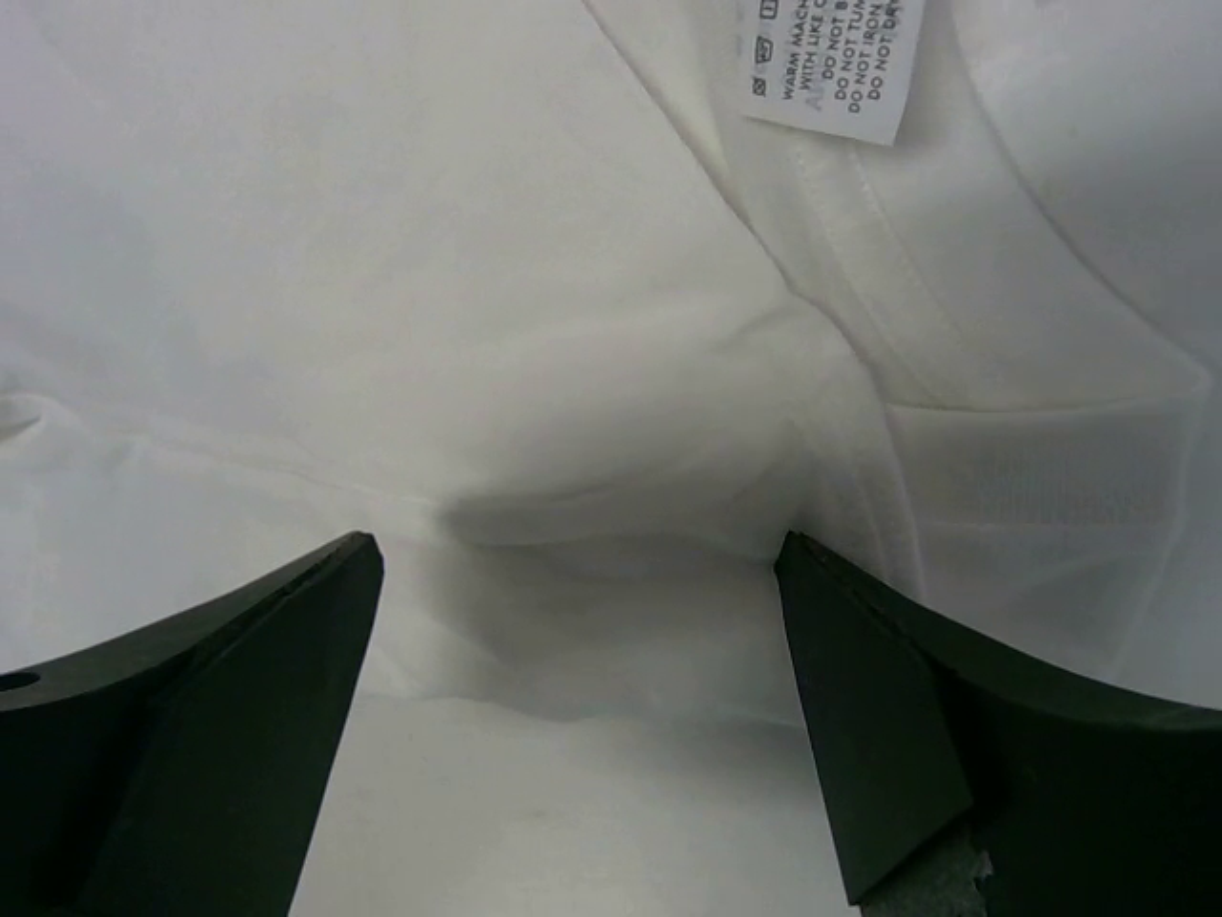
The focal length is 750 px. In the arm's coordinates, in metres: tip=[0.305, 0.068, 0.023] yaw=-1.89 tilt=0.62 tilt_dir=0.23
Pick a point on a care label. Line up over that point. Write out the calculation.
Care label: pixel (829, 65)
Going straight down, the gripper lands at: (603, 527)
Gap right in the image ≈ 0.038 m
Gap up in the image ≈ 0.087 m
Image right, in the arm's axes = (cos(yaw), sin(yaw)) = (cos(-1.89), sin(-1.89)) = (-0.314, -0.949)
Image up, in the arm's axes = (-sin(yaw), cos(yaw)) = (0.949, -0.314)
Move = gap right × image right + gap up × image up = 0.038 × (-0.314, -0.949) + 0.087 × (0.949, -0.314) = (0.071, -0.063) m
New position = tip + move = (0.305, 0.068) + (0.071, -0.063) = (0.376, 0.005) m
Distance to move = √(0.071² + (-0.063)²) = 0.095 m
Lined up already (within 0.02 m)? 0.095 ≥ 0.02, so no
